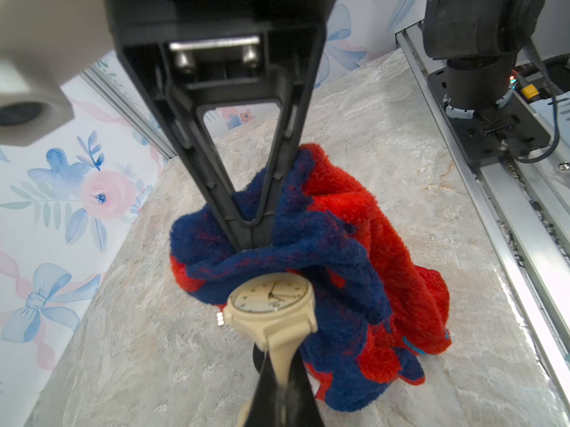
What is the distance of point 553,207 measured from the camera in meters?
0.21

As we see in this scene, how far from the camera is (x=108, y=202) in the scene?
2.015 ft

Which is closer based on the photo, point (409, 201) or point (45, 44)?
point (45, 44)

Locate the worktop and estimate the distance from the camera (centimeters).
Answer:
[132,351], 36.6 centimeters

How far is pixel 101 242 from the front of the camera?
1.913 ft

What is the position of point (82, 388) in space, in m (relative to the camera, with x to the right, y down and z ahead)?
(-0.322, 0.262, 0.374)

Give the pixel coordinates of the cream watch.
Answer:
[268,323]

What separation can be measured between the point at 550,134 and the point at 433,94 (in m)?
0.15

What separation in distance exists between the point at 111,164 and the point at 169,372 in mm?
553

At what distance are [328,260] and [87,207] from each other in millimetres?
693

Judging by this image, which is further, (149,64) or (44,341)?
(44,341)

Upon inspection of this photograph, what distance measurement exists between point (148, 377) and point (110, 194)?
47.6 cm

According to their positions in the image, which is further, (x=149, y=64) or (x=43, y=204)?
(x=43, y=204)

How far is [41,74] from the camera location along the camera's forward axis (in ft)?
0.30

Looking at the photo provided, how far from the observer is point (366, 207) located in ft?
0.31

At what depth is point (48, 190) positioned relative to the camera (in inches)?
20.44

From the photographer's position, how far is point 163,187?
65.6cm

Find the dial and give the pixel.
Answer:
(270,295)

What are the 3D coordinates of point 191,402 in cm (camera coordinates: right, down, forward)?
(-10.7, 20.5, 27.2)

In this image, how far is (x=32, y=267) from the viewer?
473 mm
